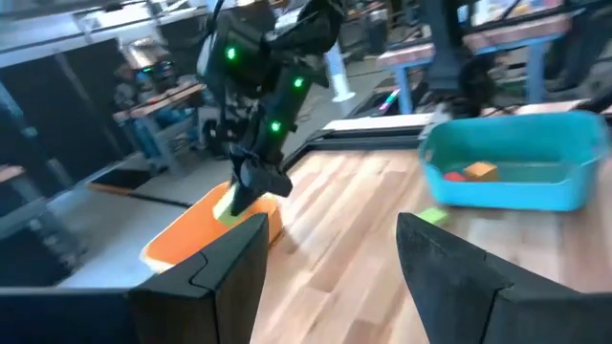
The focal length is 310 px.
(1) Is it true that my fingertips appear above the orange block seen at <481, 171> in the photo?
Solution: No.
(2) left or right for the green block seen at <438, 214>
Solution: Right.
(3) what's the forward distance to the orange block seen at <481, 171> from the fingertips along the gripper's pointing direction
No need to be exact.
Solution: 330 mm.
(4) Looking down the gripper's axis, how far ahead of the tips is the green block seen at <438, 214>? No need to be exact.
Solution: 285 mm.
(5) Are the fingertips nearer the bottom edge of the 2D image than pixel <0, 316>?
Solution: No.
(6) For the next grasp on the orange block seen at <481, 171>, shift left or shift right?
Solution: Right.
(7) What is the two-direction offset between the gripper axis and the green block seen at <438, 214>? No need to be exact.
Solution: 168 mm right, then 141 mm down.
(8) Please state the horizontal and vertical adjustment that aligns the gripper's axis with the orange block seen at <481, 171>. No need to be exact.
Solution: 243 mm right, then 94 mm down.
